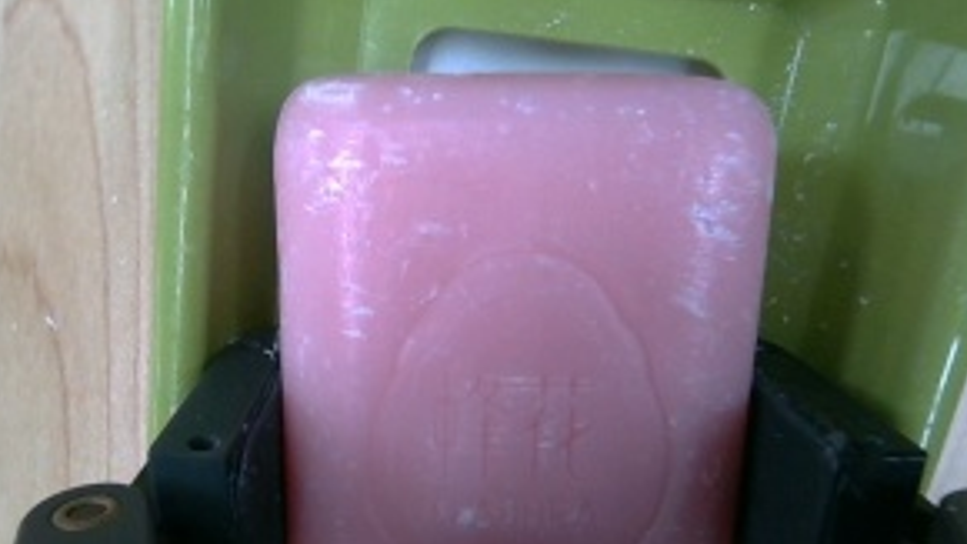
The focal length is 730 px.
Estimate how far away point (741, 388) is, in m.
0.07
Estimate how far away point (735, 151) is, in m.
0.07
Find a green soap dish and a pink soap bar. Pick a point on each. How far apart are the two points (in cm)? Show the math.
Green soap dish: at (908, 61), depth: about 8.7 cm
Pink soap bar: at (525, 211), depth: about 6.9 cm
Gap across the image: about 5.4 cm
Depth gap = 8.7 - 6.9 = 1.8 cm
Distance = sqrt(gap across the image^2 + depth gap^2) = sqrt(5.4^2 + 1.8^2) = 5.7 cm
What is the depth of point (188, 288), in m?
0.09
